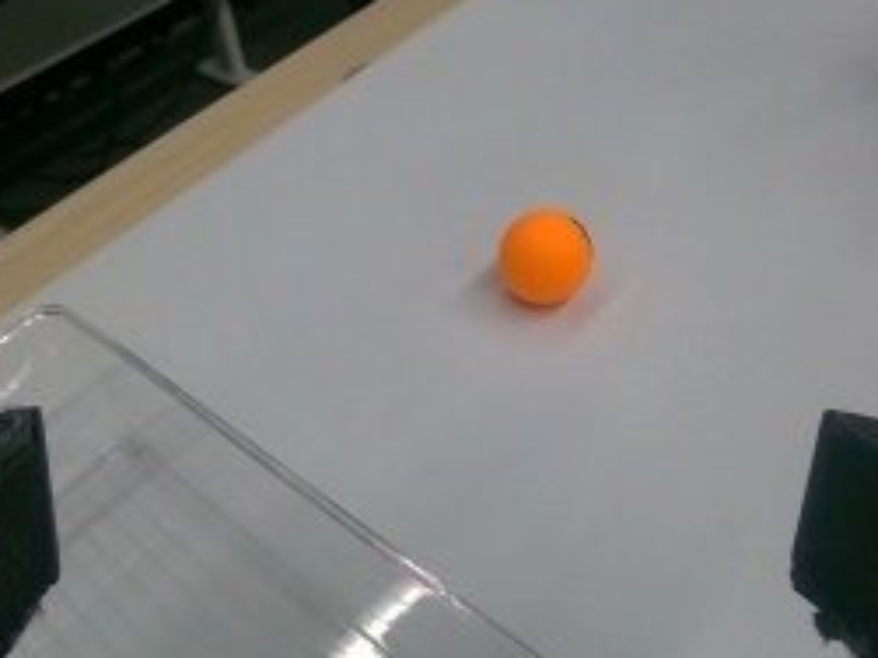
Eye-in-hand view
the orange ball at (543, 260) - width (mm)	39
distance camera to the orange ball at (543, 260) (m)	0.32
